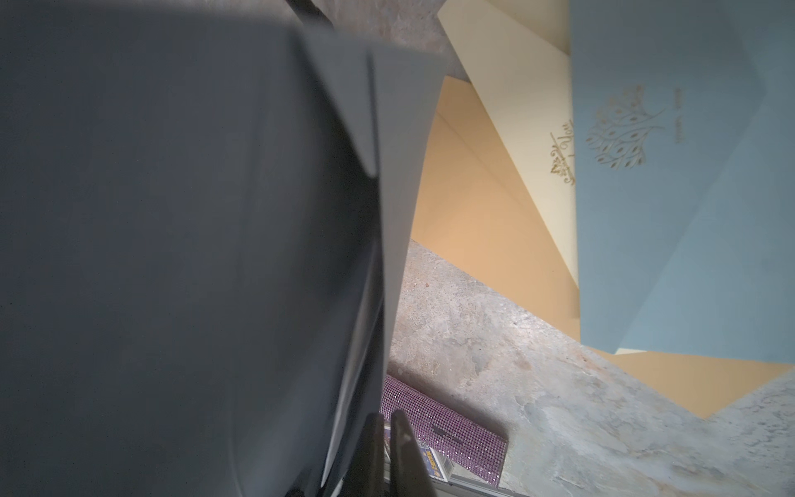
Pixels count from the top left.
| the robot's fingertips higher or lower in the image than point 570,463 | higher |
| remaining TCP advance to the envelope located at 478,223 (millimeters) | 131 |
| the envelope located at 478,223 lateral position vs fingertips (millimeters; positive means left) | -67 |
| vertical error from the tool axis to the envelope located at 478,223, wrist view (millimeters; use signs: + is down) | -21 |
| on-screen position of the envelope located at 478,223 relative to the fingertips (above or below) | above |
